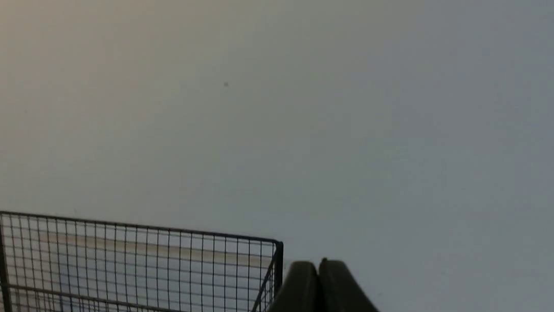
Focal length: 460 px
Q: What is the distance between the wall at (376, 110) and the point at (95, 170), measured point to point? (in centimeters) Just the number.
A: 32.2
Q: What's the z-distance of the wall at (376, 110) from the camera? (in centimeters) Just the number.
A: 45.3
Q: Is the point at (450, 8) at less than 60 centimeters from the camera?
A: Yes
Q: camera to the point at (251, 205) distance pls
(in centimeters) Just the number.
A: 51.4
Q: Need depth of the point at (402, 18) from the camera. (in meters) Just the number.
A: 0.431
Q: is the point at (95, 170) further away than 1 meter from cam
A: No
